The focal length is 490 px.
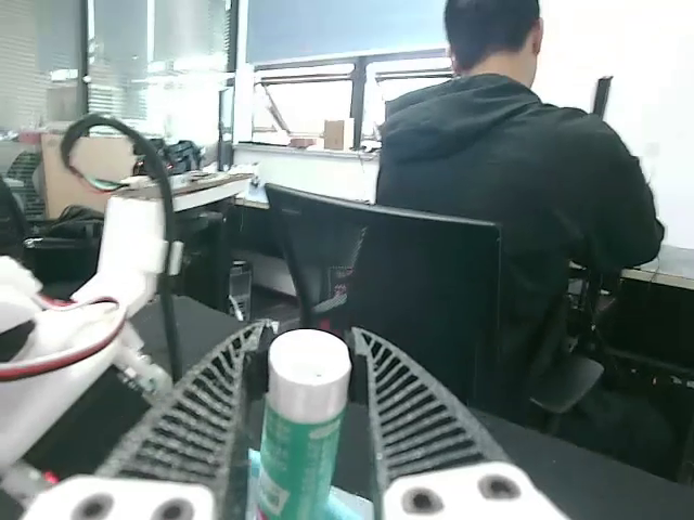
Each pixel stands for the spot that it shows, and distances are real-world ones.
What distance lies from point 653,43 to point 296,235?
1.35 meters

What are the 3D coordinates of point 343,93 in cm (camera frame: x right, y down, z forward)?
(1.7, -84.0, 253.8)

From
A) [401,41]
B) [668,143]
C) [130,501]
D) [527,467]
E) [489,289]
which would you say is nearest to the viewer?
[130,501]

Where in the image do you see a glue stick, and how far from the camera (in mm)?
(304, 433), 123 mm

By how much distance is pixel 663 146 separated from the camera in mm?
1511

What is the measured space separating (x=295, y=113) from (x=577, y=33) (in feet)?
5.00

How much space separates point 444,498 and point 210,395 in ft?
0.16

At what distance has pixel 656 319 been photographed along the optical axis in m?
1.34

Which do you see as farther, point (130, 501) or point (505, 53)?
point (505, 53)

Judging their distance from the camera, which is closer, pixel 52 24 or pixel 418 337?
pixel 418 337

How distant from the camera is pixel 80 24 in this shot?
3.04 metres

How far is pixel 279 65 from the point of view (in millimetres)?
2736

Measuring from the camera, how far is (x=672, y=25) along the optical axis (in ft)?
4.76

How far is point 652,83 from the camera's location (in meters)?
1.50

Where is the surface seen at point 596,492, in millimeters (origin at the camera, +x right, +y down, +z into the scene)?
(193, 177, 369)

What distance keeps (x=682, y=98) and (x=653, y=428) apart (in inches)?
38.83

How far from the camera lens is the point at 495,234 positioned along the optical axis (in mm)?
624

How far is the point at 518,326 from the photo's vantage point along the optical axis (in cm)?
74.6
